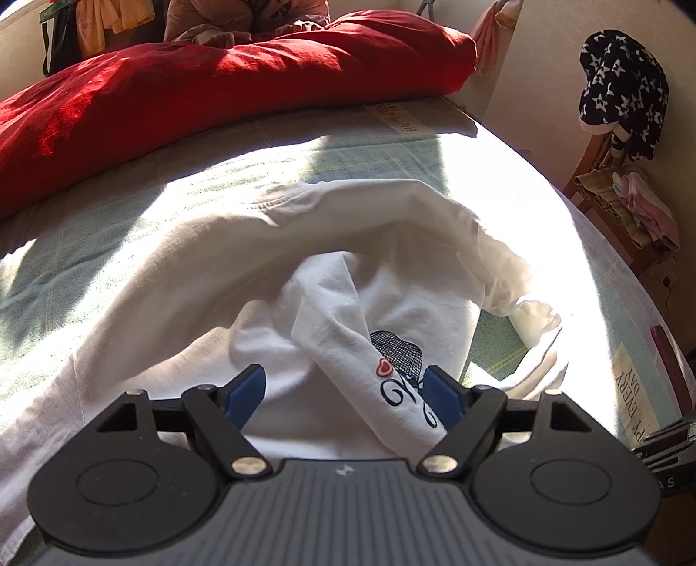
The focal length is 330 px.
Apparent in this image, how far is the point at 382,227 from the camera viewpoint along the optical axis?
0.292 m

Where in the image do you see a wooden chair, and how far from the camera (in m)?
(615,230), 0.711 m

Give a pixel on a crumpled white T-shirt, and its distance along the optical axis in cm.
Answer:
(182, 278), 22.8 cm

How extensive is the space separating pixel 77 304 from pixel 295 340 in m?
0.239

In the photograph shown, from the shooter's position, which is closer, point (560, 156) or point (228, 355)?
point (228, 355)

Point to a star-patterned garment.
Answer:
[622, 87]

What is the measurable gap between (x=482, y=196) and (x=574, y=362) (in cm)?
25.0

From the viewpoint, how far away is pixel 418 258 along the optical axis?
0.285 meters

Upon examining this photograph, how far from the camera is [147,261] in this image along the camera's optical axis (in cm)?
21.1

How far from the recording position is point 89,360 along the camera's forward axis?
0.184 m

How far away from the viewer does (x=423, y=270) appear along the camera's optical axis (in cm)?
27.9

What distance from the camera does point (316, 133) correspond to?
43.9cm

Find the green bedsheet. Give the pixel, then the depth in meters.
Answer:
(357,152), 0.419 meters

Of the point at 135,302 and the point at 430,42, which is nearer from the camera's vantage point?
the point at 135,302

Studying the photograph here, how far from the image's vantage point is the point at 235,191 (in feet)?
1.129

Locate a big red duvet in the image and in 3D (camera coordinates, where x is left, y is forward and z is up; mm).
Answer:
(209,82), at (194, 365, 304)

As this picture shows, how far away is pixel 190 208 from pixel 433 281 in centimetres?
26.7

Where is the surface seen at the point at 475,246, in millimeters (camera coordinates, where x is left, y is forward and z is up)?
(-118, 273, 43)

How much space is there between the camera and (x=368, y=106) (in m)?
0.523

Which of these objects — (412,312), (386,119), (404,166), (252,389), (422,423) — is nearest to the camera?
(252,389)

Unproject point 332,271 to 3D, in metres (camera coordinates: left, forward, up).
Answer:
(0.008, 0.232, 0.016)

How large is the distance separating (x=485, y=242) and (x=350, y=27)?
21.14 inches
